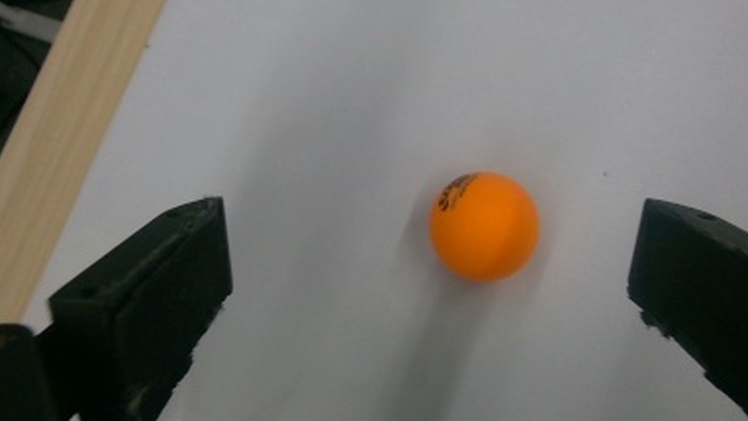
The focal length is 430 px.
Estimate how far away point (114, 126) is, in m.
0.234
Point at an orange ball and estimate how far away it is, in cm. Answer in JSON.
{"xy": [484, 214], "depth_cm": 14.4}
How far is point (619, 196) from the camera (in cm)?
17.1
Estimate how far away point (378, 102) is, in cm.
20.1
